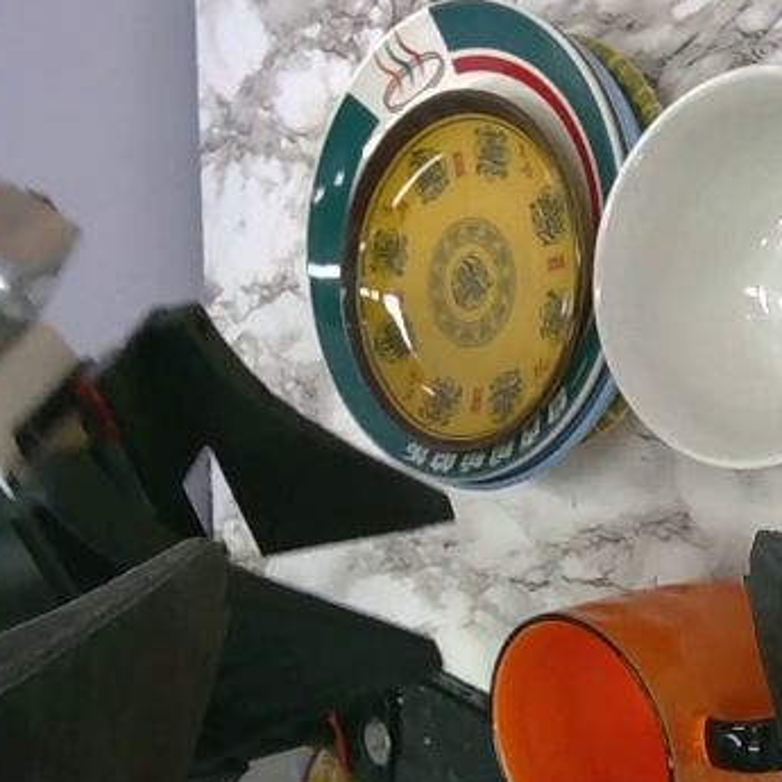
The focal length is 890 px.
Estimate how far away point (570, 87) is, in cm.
32.6
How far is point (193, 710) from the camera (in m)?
0.130
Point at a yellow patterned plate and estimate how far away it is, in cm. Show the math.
Pixel: (465, 255)
Endpoints: (469, 91), (469, 447)
Size in the image = 447 - 91 = 356 px
Actual size ~ 14.8 cm
Depth = focal length * actual size / size in the image = 890 * 14.8 / 356 = 37.0 cm
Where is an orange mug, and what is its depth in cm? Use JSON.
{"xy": [638, 742], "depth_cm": 33.3}
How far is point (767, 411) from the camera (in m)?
0.294
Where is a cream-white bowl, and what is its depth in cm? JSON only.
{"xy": [774, 250], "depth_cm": 31.3}
